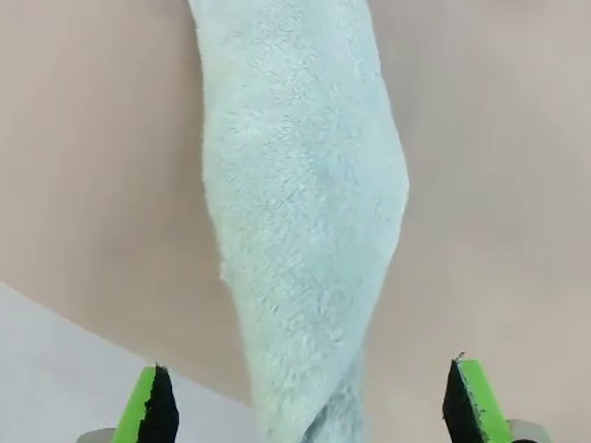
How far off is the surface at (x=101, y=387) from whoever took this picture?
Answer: 136.5 centimetres.
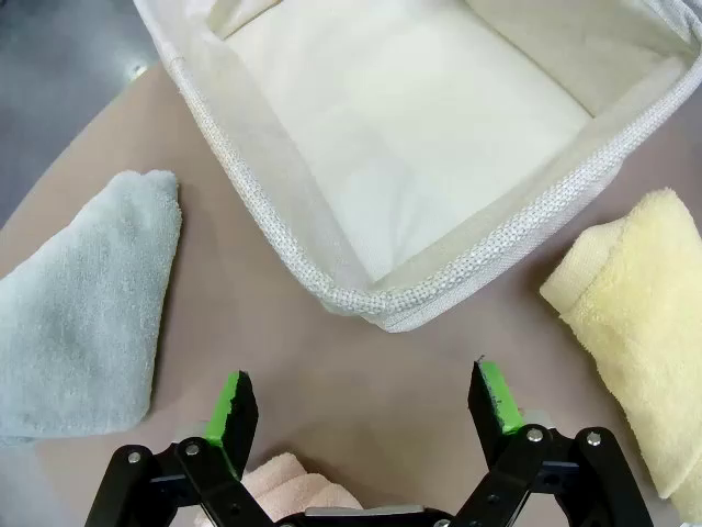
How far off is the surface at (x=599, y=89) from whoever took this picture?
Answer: 20.4 centimetres.
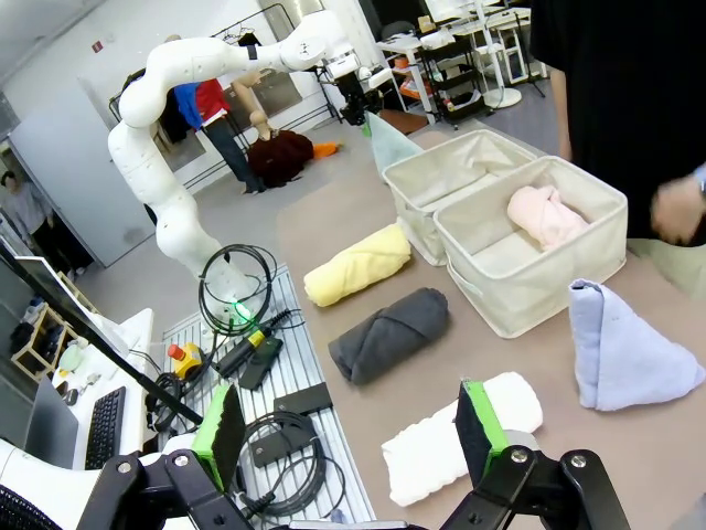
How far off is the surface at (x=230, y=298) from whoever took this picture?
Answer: 106.3 centimetres.
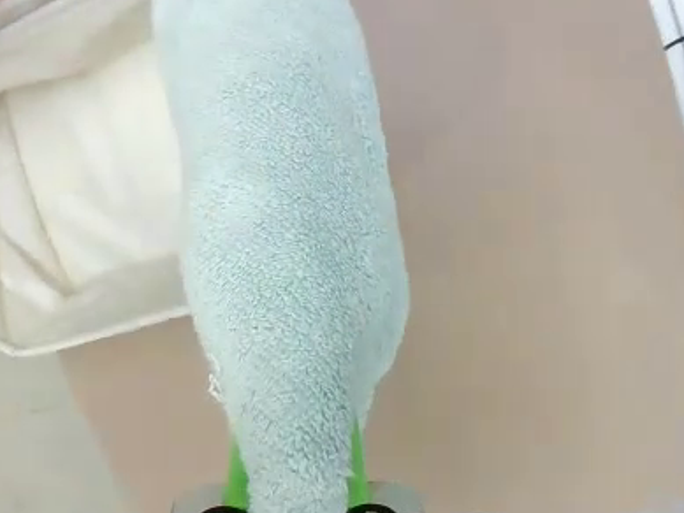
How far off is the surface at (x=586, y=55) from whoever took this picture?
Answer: 47.5 centimetres.
